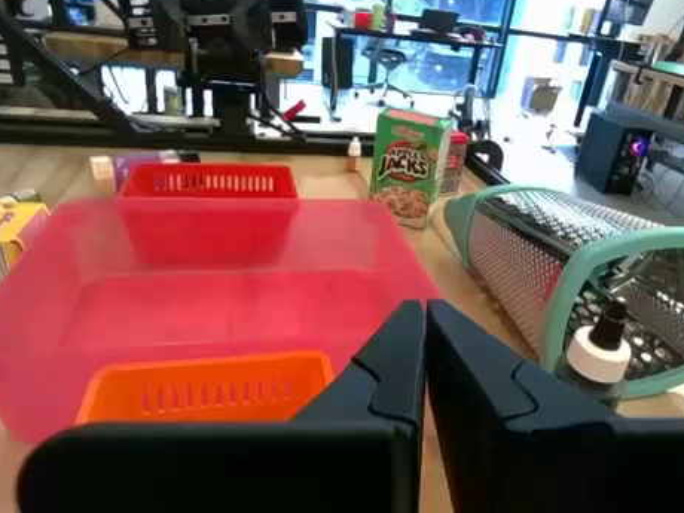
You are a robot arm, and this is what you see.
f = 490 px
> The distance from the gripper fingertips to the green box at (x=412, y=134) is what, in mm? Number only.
422
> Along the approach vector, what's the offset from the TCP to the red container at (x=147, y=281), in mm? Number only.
262
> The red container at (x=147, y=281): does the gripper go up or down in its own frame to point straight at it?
down
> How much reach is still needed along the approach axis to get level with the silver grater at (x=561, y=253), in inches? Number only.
7.6
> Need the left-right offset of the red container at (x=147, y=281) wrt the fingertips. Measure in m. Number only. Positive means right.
-0.208
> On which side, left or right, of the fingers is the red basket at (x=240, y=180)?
left
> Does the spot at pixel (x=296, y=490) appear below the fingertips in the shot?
yes
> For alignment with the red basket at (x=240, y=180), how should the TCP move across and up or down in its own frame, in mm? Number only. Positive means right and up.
(-166, -62)
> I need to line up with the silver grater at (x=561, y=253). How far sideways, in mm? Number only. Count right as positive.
101
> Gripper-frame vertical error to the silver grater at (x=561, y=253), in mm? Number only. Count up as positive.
-61
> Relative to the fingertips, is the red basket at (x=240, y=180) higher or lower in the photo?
higher
